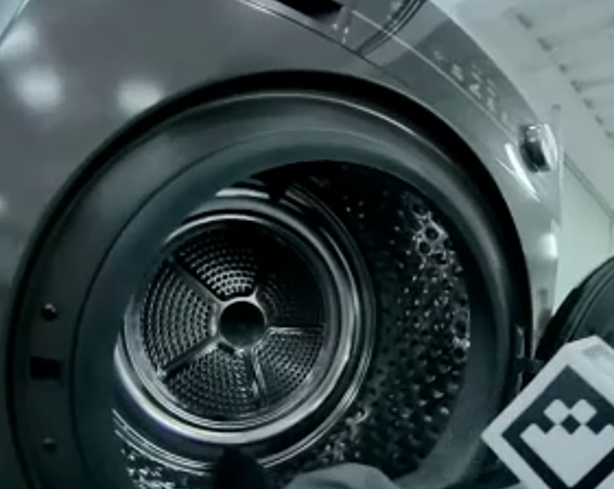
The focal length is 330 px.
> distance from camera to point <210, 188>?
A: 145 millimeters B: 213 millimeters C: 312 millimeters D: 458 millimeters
B
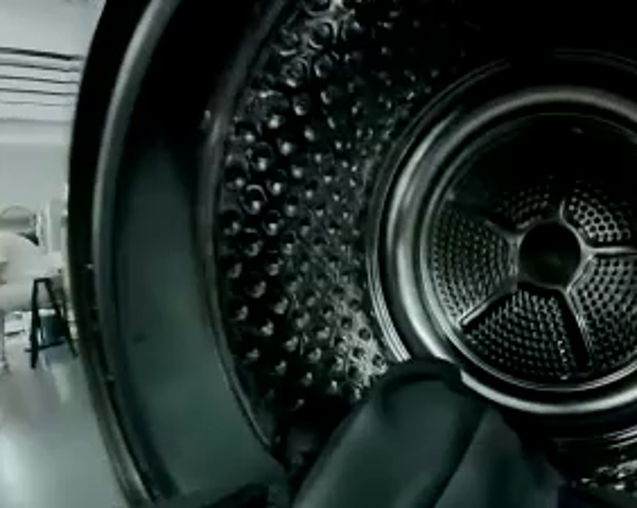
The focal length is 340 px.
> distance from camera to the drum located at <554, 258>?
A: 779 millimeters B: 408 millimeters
B
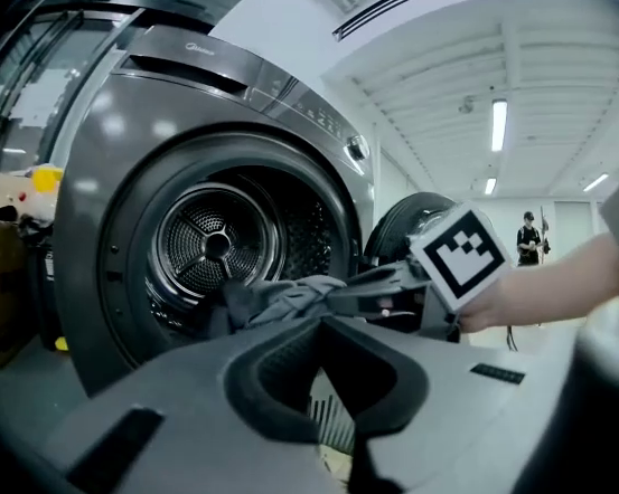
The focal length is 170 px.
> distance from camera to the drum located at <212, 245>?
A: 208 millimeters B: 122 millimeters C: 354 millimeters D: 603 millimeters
D
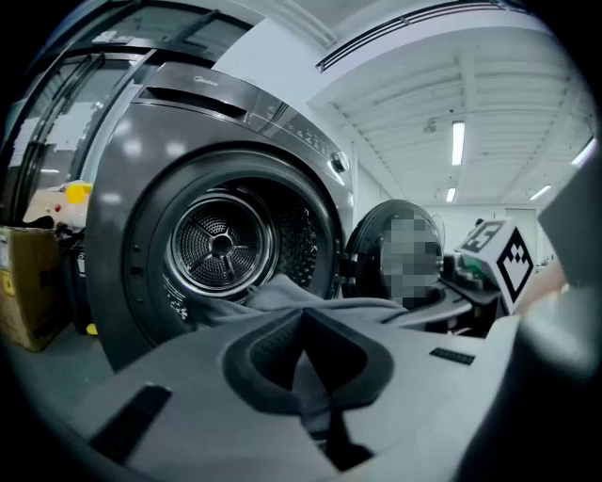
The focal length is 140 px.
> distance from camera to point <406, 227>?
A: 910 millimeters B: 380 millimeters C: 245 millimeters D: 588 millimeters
B
